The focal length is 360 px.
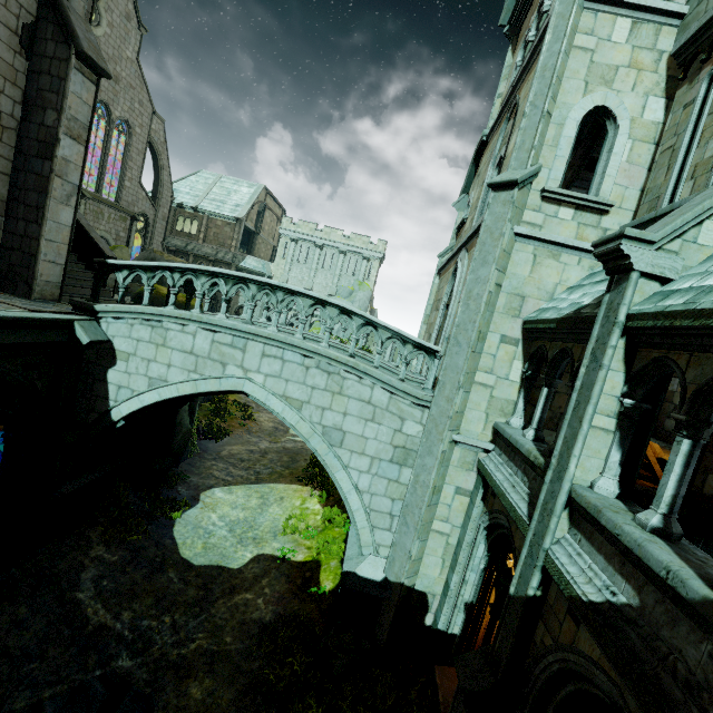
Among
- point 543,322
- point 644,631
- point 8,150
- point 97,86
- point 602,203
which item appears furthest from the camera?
point 97,86

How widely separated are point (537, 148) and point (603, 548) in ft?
24.6

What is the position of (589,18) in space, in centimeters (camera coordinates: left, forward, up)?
(-482, 737, 699)

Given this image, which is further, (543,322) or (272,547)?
(272,547)

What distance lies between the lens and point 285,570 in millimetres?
10344

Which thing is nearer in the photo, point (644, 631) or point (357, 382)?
point (644, 631)

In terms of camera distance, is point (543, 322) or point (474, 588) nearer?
point (543, 322)

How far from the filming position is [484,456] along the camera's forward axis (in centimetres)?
822

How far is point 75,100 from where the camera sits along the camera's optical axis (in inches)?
345

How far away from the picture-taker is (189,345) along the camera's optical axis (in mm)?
8852

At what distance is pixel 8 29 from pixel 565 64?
1220cm

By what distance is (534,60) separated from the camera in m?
8.93

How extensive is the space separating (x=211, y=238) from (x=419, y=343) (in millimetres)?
43625

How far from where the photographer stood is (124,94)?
28984mm

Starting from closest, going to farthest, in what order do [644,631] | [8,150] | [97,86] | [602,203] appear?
[644,631] < [602,203] < [8,150] < [97,86]

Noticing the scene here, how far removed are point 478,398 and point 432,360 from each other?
1.36 metres

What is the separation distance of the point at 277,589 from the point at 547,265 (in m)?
10.6

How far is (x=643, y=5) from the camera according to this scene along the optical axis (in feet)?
23.4

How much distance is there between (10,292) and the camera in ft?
29.5

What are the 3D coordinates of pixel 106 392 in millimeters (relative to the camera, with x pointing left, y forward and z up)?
(6396, 9117, -926)

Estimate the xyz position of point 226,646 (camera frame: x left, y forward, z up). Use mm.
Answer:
(2935, 8062, -6563)

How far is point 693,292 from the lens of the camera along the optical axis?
3.81 m

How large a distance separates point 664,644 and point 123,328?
10.8 m
